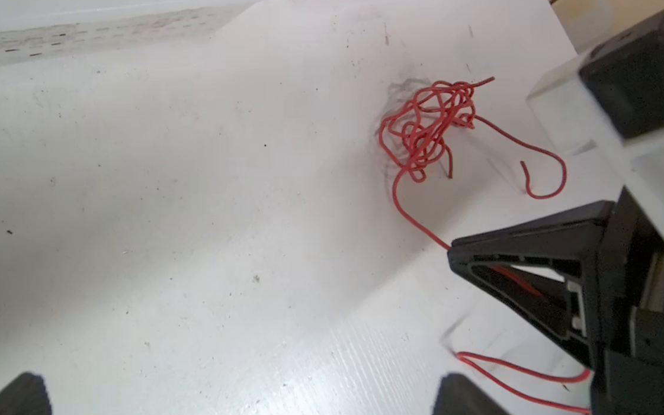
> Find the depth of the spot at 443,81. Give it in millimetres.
Estimated at 379 mm.
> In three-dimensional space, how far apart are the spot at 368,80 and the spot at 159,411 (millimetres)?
~270 mm
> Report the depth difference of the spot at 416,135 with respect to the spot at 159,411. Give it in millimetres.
by 146 mm
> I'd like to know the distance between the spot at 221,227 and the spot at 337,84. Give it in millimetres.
Roughly 148 mm.
